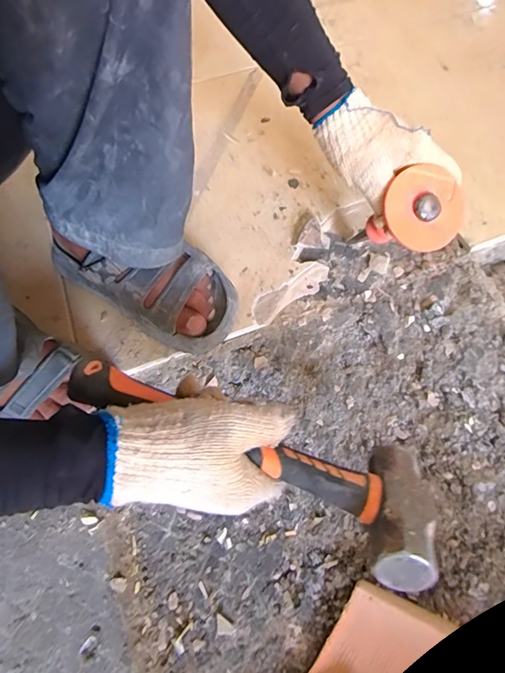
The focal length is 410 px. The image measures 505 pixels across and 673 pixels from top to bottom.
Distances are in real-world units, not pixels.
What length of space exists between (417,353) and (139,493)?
1.132ft

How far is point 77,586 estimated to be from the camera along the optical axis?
14.32 inches

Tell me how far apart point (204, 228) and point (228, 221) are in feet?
0.115

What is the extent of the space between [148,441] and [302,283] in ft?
1.044

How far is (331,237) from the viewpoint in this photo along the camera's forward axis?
544 mm

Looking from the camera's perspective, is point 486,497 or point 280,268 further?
point 280,268

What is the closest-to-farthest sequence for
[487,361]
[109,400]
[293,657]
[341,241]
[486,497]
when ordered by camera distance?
[109,400]
[293,657]
[486,497]
[487,361]
[341,241]

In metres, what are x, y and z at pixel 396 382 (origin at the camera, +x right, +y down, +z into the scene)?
(0.159, 0.051, 0.451)

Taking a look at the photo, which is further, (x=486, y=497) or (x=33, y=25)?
(x=486, y=497)

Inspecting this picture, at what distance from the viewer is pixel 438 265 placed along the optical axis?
1.708 ft

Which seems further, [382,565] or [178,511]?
[178,511]

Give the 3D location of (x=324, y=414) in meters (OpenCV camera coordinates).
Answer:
(0.076, 0.083, 0.436)

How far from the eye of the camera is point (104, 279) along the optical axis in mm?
437

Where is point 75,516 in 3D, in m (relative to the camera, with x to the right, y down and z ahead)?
(-0.169, 0.172, 0.392)

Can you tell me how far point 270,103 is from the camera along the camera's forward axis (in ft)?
2.248

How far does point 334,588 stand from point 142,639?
0.554 ft

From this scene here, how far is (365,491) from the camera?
0.957 feet

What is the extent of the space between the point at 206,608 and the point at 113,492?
186 millimetres

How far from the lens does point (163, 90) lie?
27.1 centimetres

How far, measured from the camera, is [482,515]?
0.385 meters

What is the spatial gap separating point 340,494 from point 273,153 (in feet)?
1.681

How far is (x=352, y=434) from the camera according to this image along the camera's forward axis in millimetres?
425

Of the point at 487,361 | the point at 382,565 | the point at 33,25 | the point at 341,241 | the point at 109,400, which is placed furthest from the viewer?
the point at 341,241
